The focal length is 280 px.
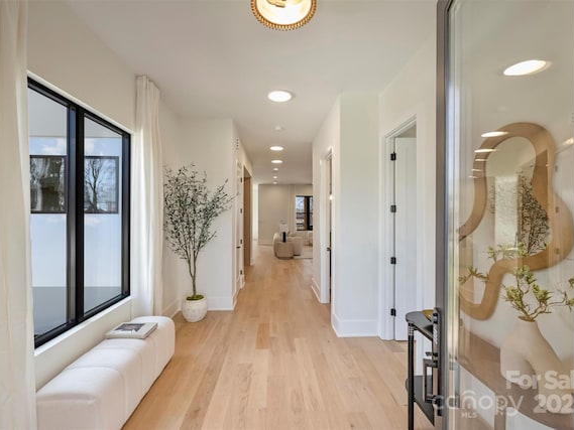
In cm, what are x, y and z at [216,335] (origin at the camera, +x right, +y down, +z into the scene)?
(-79, 136, 317)

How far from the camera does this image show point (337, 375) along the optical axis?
7.83 ft

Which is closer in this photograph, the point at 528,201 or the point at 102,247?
the point at 528,201

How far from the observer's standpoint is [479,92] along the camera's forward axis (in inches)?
41.5

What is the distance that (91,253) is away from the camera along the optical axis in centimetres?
233

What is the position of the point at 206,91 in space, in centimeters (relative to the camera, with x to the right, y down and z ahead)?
(-86, -133, 303)

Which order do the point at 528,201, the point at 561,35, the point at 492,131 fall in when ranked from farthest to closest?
the point at 492,131 → the point at 528,201 → the point at 561,35

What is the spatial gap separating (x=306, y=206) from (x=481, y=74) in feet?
38.2

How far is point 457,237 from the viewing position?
1020 mm

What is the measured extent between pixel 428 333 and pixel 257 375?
1.55 meters

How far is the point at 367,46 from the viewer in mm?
2186

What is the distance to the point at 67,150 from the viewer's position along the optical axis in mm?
2035

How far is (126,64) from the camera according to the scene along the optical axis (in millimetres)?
2511

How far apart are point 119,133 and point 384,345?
133 inches

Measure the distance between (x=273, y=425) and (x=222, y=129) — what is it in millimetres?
3442

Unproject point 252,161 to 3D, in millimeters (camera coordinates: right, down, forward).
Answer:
(-868, -1357, 7166)

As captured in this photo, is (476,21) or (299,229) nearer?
(476,21)

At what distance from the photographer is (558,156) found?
2.38ft

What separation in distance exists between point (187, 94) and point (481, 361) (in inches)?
132

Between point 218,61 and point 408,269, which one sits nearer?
point 218,61

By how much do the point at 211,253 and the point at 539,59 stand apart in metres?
3.72

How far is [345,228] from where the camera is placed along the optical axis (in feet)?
10.3

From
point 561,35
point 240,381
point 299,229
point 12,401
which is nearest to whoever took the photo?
point 561,35
